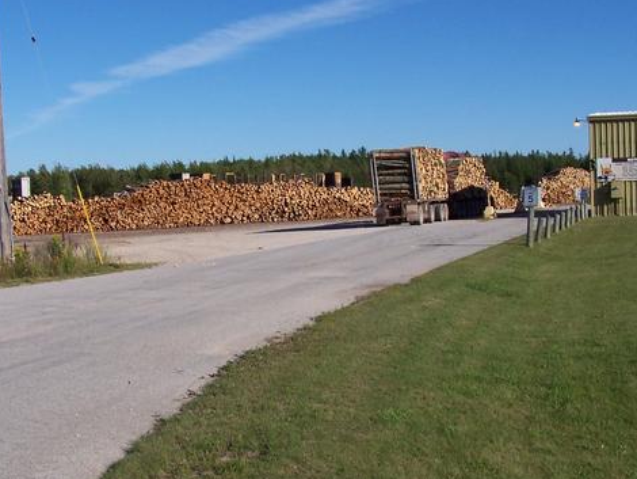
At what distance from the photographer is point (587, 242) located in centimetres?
2513

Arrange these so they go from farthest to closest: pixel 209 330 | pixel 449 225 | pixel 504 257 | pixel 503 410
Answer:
pixel 449 225 > pixel 504 257 > pixel 209 330 > pixel 503 410

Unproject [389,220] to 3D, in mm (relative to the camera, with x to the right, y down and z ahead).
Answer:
(3055, -816, 40386)

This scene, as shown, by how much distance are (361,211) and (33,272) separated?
3330 cm

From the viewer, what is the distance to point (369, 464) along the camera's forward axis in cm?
585

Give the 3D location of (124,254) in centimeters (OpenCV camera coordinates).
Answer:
(-596, 46, 2880)

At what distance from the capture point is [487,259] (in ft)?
64.3

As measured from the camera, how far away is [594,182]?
38922 mm

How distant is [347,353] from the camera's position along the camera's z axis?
9.43 m

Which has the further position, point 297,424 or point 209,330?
point 209,330

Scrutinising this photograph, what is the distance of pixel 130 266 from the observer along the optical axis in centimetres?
2327

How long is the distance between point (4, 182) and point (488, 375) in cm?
1687

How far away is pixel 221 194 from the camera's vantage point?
167 feet

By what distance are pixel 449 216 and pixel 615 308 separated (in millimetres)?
32843

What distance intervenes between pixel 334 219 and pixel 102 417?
4442 cm

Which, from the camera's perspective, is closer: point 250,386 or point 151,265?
point 250,386

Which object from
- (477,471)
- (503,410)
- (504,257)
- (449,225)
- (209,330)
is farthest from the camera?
(449,225)

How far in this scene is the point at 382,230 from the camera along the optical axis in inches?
1419

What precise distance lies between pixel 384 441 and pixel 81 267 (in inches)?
672

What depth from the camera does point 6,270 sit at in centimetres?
2075

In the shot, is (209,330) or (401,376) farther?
(209,330)

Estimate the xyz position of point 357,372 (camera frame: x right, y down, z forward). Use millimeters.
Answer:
(348, 1195, 8508)

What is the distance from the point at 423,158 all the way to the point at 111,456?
36.2m
